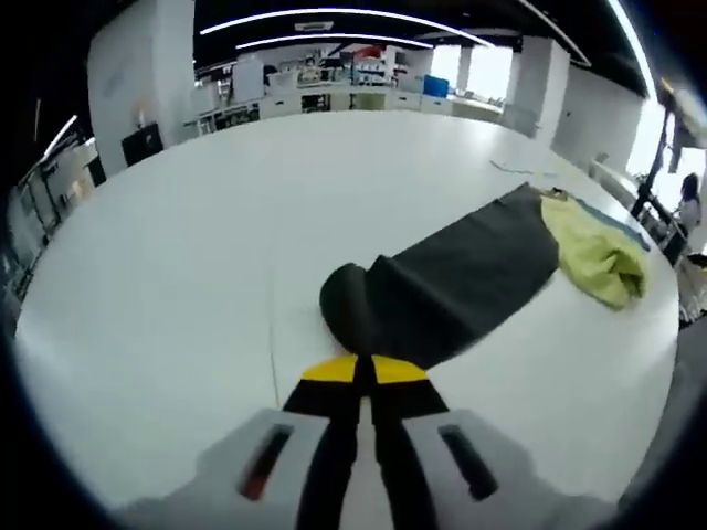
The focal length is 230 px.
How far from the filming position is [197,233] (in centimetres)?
24.1

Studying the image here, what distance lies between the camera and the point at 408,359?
14.5cm

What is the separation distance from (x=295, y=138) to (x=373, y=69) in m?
5.821

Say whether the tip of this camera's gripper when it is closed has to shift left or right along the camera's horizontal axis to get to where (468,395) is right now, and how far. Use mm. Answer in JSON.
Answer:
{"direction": "right", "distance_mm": 74}

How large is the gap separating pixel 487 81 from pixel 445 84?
3606 millimetres

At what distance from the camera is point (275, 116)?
1.618m

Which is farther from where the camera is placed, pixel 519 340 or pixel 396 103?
pixel 396 103

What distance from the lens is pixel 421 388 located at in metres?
0.082

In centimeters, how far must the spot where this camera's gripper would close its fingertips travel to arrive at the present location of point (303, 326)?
5.9

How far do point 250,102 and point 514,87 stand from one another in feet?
14.905

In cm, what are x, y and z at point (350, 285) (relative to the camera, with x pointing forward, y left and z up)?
(16.2, 0.8, -1.6)

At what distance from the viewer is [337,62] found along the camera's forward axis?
396.8 cm

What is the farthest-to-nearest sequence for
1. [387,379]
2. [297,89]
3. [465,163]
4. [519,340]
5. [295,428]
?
[297,89], [465,163], [519,340], [387,379], [295,428]

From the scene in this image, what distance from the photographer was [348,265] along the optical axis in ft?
0.573

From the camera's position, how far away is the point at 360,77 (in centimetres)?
431.1

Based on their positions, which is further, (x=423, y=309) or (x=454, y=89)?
(x=454, y=89)

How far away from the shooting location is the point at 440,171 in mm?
363

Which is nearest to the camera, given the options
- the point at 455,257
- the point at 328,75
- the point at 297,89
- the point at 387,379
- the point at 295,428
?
the point at 295,428

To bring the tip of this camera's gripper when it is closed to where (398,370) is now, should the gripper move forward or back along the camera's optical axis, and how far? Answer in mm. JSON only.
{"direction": "back", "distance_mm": 25}

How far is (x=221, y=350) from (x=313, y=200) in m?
0.205

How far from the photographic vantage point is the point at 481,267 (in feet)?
0.675

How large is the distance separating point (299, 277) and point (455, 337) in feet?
0.443

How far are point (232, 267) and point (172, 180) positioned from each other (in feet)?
1.261

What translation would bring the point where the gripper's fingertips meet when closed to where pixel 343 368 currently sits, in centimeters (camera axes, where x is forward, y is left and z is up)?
(-2.2, 0.7, 0.1)

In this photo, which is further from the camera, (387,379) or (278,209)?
(278,209)

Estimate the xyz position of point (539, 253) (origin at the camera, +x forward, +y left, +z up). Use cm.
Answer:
(21.8, -20.7, 1.0)

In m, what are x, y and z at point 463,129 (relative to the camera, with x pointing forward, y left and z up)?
(0.651, -0.341, 0.448)
